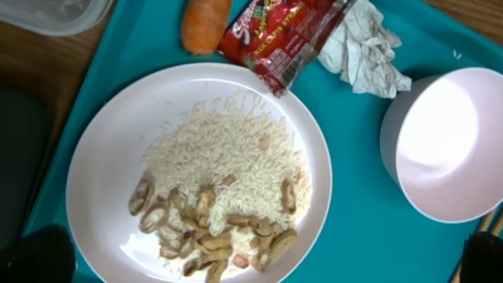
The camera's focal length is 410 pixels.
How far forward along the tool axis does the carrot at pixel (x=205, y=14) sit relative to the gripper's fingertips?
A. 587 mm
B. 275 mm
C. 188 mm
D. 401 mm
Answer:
C
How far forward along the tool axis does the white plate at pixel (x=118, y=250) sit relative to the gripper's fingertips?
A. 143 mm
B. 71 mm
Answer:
A
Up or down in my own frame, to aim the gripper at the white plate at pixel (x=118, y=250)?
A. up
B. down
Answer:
B
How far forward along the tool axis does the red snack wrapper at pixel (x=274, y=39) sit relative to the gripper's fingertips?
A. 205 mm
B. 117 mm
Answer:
A
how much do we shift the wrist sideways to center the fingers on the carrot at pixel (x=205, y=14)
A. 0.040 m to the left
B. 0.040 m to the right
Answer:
A
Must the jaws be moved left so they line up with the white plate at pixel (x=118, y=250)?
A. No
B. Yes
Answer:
B
